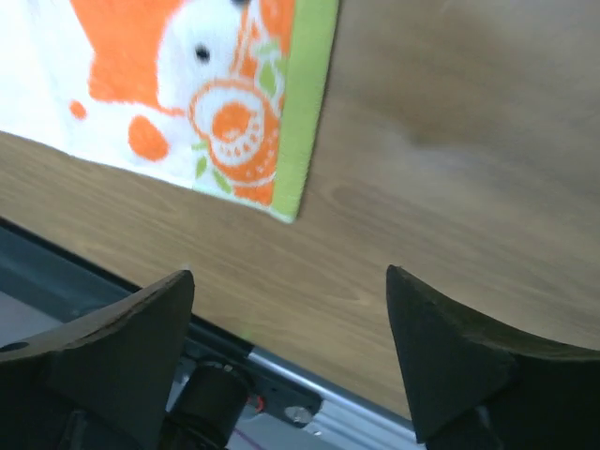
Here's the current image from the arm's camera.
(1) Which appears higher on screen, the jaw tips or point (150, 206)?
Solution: point (150, 206)
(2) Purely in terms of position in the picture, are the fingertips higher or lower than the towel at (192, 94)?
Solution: lower
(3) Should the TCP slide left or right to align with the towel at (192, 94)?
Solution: left
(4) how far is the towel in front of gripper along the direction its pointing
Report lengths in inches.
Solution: 4.6 inches
